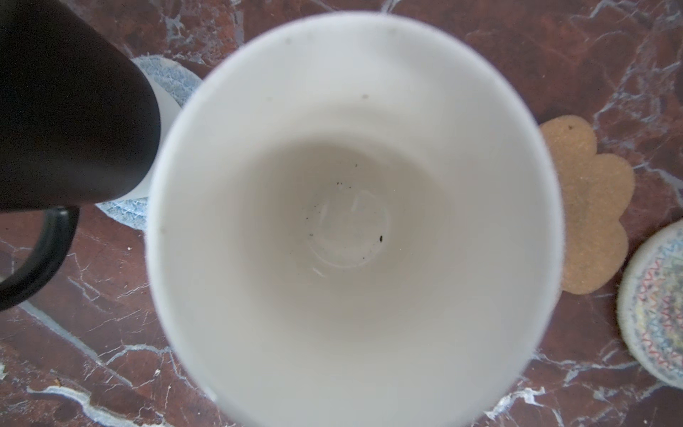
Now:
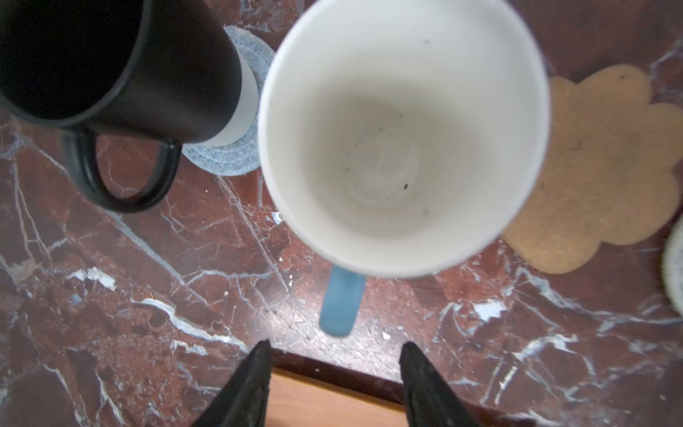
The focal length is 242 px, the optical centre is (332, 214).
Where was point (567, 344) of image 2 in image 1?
[536, 397]
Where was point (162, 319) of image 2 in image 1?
[71, 411]
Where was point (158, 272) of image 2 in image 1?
[65, 351]
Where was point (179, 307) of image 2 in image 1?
[96, 394]
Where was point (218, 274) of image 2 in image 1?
[147, 349]
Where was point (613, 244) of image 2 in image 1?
[572, 293]
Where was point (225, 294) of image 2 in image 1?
[156, 372]
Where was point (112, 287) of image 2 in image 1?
[1, 375]
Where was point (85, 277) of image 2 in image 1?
out of view
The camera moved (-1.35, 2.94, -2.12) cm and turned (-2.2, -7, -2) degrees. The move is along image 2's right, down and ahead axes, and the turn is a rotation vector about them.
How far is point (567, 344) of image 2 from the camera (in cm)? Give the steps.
Match in image 1: (536, 397)
Lens distortion: small, but non-square pixels can throw off triangulation
Depth ~ 17.3 cm
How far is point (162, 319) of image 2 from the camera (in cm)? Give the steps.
Match in image 1: (71, 411)
Lens distortion: small, but non-square pixels can throw off triangulation
Depth ~ 22.2 cm
